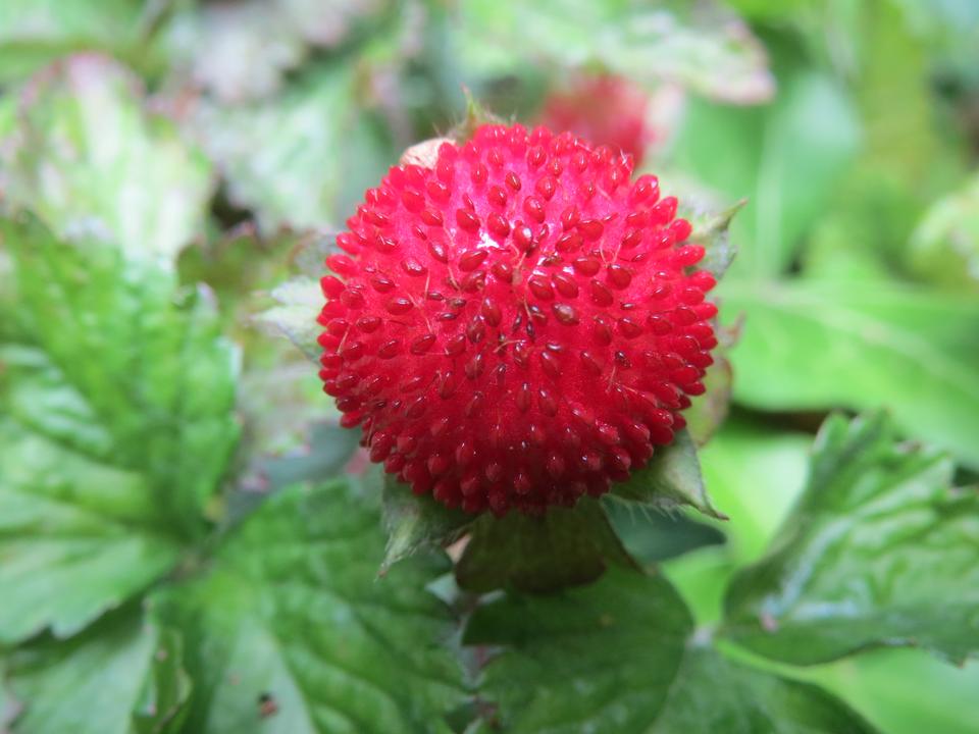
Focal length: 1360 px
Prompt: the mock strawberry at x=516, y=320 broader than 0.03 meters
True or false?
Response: false

